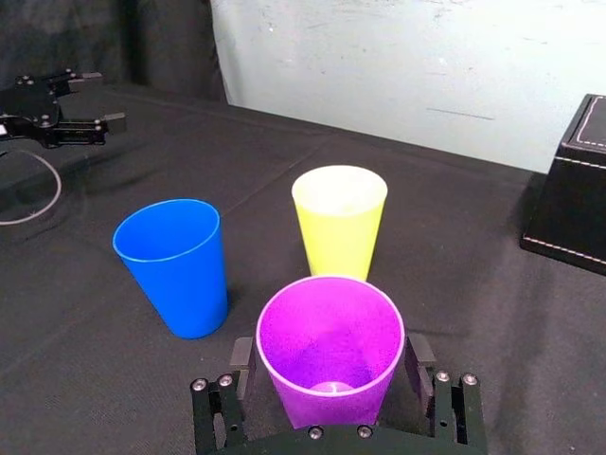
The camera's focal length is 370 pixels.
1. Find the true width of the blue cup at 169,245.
approx. 5.7 centimeters
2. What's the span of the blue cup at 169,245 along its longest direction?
approx. 9.2 centimeters
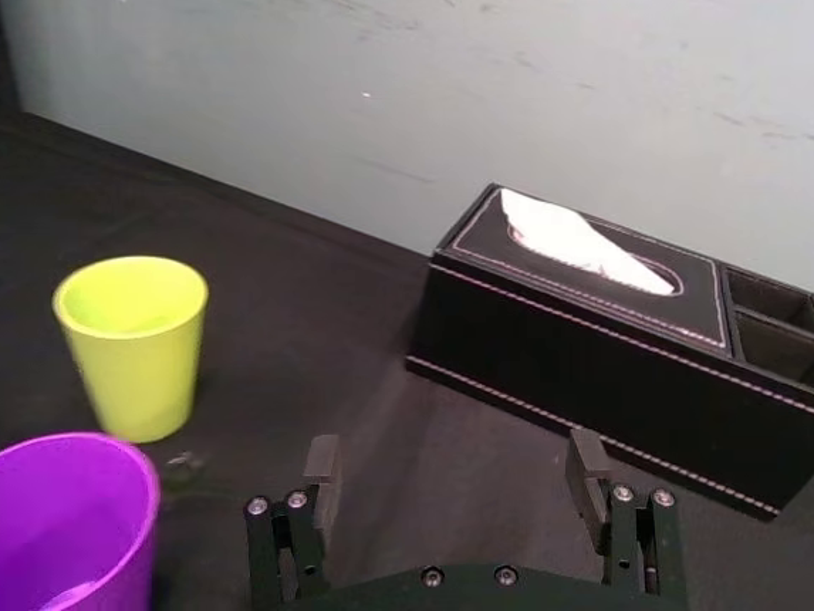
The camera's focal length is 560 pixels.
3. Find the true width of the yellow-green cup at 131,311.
approx. 6.0 centimeters
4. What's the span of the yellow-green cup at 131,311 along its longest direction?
approx. 9.4 centimeters
